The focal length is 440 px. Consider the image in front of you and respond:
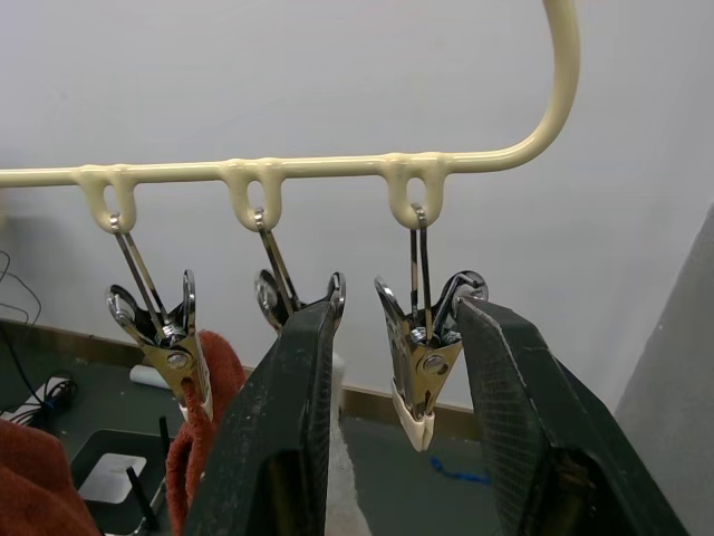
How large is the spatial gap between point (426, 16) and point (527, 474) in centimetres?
73.2

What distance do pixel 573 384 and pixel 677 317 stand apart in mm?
833

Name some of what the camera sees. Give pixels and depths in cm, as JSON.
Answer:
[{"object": "end small grey metal clip", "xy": [423, 367], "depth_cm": 14.2}]

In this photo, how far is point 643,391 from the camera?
2.652 feet

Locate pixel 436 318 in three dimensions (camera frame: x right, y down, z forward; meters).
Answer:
(0.024, 0.016, 0.133)

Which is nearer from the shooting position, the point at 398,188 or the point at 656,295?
the point at 398,188

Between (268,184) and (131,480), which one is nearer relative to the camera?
(268,184)

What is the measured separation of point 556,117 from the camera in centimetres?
11.5

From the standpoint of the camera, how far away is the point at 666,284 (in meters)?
0.76

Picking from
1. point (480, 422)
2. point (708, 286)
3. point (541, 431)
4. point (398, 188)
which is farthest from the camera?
point (708, 286)

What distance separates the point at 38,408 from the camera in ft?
3.38

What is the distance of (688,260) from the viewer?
711 millimetres

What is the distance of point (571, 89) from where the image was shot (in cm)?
11.0

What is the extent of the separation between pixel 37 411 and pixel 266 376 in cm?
125.1

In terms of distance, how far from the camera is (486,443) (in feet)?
0.28

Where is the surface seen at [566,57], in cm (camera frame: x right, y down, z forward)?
(5.2, -5.1, 10.6)

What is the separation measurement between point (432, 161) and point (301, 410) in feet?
0.22

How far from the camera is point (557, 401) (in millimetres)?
65
